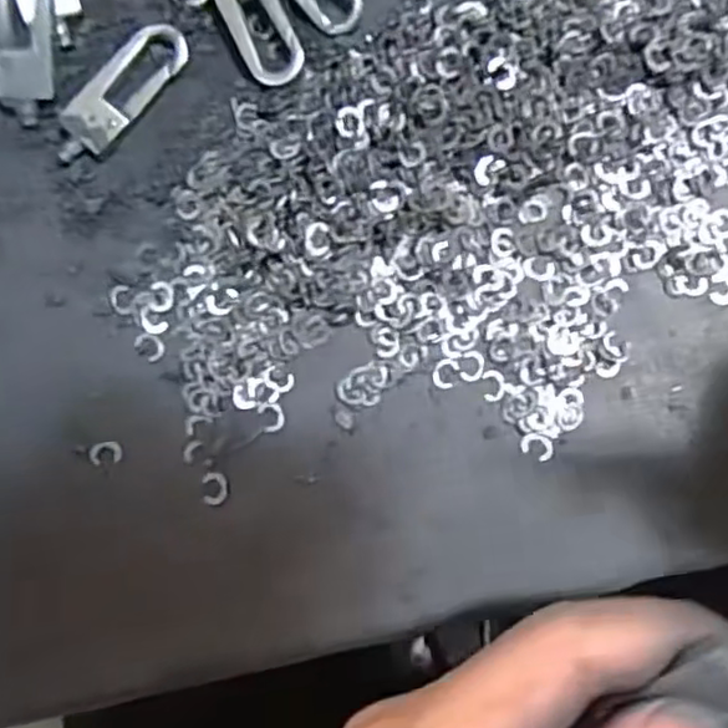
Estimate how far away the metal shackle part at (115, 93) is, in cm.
20.6
